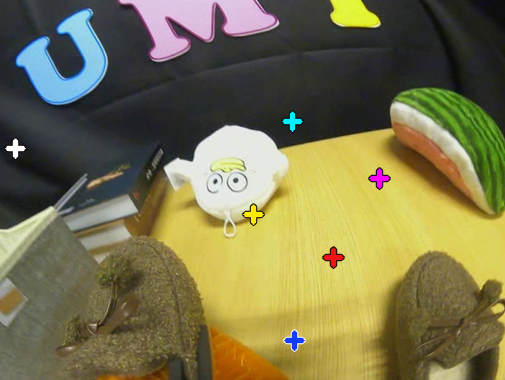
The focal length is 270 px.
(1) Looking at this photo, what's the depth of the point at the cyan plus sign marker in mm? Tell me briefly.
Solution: Somewhere near 709mm.
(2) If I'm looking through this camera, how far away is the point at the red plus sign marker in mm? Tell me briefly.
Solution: The depth is 289mm.
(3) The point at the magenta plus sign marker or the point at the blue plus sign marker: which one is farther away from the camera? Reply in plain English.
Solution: The point at the magenta plus sign marker, I'd say.
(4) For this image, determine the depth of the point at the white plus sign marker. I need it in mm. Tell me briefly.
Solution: It's 628mm away.
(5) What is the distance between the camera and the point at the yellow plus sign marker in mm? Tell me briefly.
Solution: That's 408mm.
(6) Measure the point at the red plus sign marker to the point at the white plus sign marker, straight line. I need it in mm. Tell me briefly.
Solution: I'd say 966mm.
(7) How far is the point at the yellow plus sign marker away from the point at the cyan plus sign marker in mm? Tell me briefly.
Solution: Best guess: 410mm.
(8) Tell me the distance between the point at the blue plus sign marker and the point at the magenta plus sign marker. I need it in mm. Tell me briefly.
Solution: Around 313mm.
